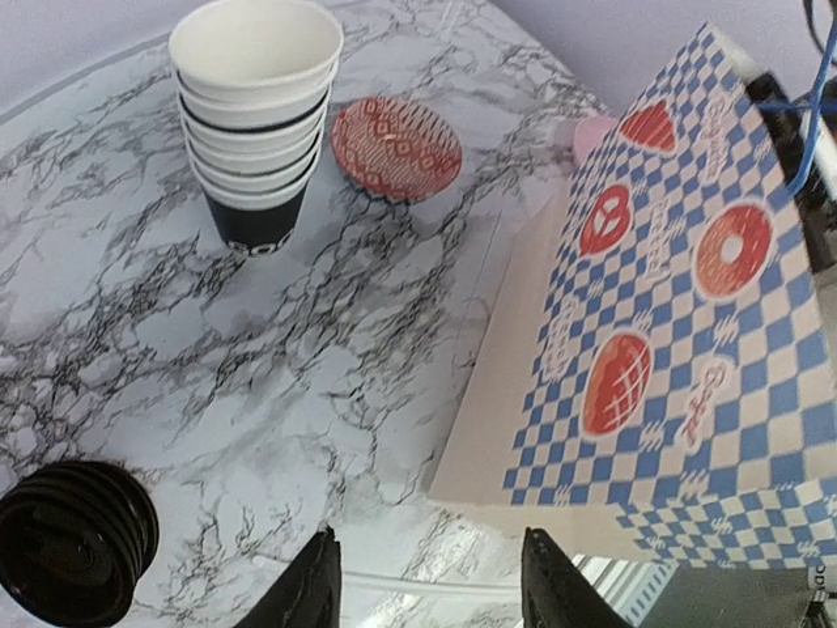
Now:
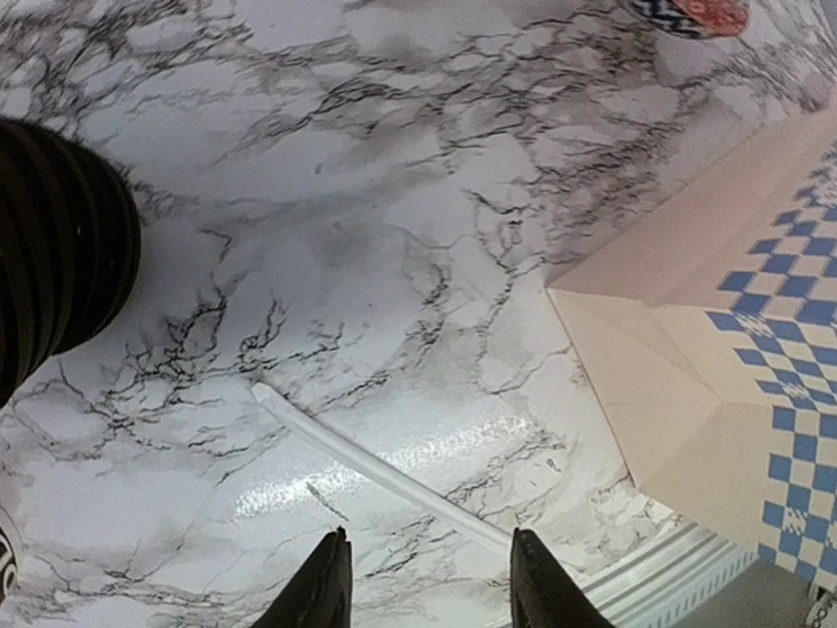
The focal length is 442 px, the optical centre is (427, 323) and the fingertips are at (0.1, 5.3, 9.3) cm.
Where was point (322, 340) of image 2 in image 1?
[280, 517]
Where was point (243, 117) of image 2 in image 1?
[175, 407]
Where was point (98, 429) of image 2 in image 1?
[171, 623]
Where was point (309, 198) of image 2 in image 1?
[235, 440]
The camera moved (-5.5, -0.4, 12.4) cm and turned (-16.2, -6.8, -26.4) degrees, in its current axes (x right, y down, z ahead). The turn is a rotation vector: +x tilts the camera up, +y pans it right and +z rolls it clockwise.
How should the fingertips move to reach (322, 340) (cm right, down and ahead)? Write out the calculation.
Match in image 1: (280, 517)
Lens distortion: too large to triangulate
Depth ≈ 19.6 cm
Right of the camera = (x − centre x) × depth ÷ focal length = (322 − 427) × 19.6 ÷ 442 = -4.7 cm
Down from the camera = (y − centre y) × depth ÷ focal length = (340 − 323) × 19.6 ÷ 442 = 0.8 cm
From the fingertips = (right, down, depth) − fingertips = (-4.7, 0.8, 19.6) − (0.1, 5.3, 9.3) = (-4.8, -4.5, 10.3) cm
If I closed now, would that point be between the fingertips? no
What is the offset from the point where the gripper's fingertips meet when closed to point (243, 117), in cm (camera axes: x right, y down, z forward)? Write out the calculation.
Match in image 1: (175, 407)
Lens distortion: too large to triangulate
Depth ≈ 17.8 cm
Right of the camera ≈ -8.5 cm
Down from the camera ≈ -9.5 cm
From the fingertips = (right, down, depth) − fingertips = (-8.5, -9.5, 17.8) − (0.1, 5.3, 9.3) = (-8.6, -14.8, 8.5) cm
If I closed now, would that point be between the fingertips? no
